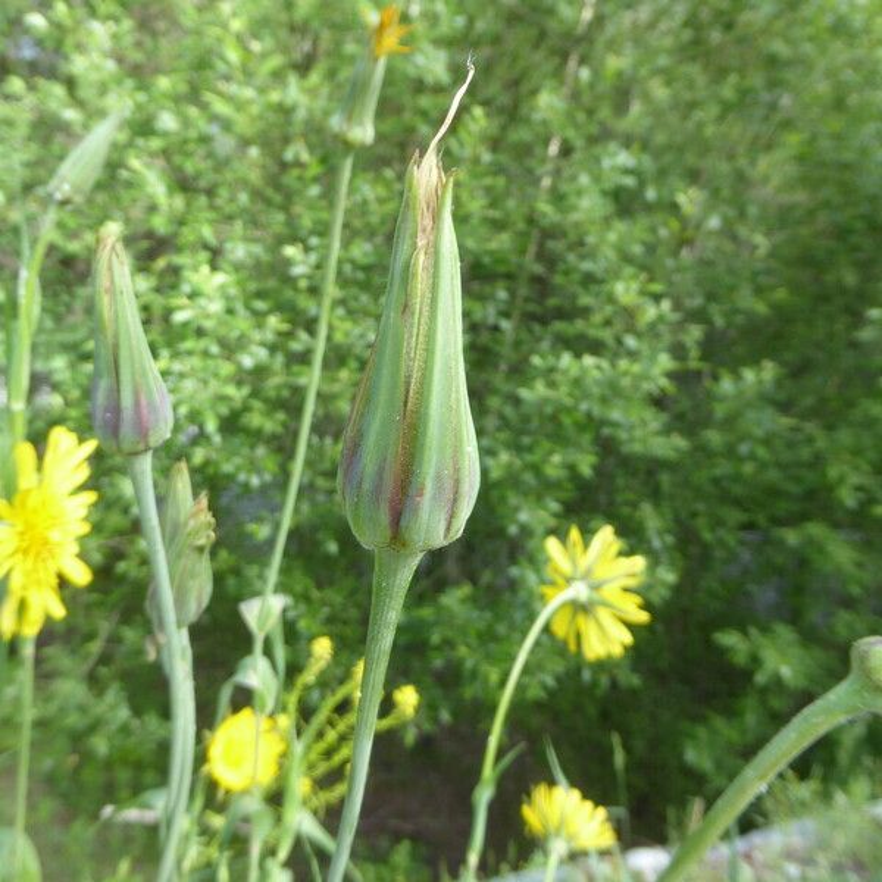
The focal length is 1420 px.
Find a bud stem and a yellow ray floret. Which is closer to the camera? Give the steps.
Bud stem: at (312, 371), depth ≈ 38.2 cm
Yellow ray floret: at (603, 593), depth ≈ 43.1 cm
Compare the depths: 38.2 < 43.1
Closer: bud stem
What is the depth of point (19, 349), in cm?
35.6
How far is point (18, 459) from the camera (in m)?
0.35
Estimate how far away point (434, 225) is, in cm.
23.2
